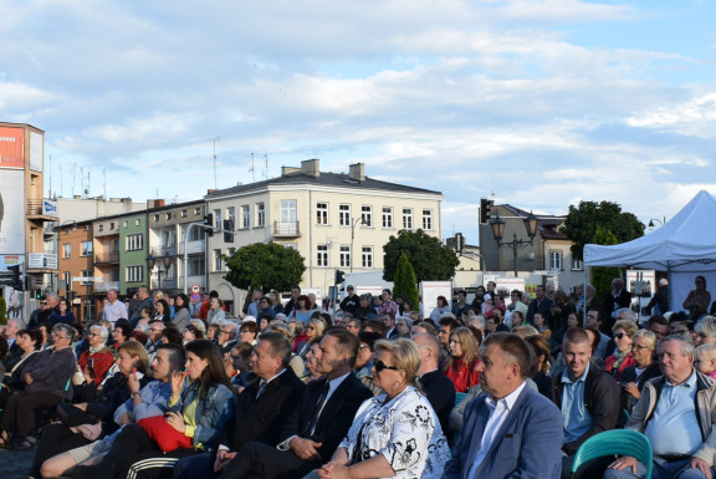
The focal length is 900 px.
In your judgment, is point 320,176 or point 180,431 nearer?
point 180,431

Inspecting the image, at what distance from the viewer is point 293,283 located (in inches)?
2548

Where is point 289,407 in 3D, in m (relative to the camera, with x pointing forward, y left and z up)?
(6.22, 0.48, -1.17)

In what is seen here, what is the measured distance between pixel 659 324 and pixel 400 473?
6.07 meters

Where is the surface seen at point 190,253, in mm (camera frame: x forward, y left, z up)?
(77741, 14480, -1207)

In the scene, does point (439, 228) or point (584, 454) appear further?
point (439, 228)

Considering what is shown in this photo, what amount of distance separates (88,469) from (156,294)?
13.3 m

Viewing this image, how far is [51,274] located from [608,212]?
44.9 meters

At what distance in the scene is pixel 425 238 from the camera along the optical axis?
6770cm

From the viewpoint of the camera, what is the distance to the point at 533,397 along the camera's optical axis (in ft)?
15.2

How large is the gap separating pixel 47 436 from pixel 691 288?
50.7ft

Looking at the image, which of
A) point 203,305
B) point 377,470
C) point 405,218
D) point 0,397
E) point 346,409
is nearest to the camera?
point 377,470

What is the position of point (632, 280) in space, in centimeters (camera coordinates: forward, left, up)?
(2851, -871, -131)

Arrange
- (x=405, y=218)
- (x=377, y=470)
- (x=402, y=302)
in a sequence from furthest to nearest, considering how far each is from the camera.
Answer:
(x=405, y=218) → (x=402, y=302) → (x=377, y=470)

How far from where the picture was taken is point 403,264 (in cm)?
3674

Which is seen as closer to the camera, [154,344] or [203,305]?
[154,344]

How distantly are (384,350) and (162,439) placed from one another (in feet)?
7.82

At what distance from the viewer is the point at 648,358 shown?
288 inches

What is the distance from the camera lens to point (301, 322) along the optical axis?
15.5 meters

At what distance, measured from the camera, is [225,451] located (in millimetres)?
6165

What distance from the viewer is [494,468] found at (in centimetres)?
456

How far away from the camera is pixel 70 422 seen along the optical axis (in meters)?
7.52

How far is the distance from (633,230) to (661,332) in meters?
59.9
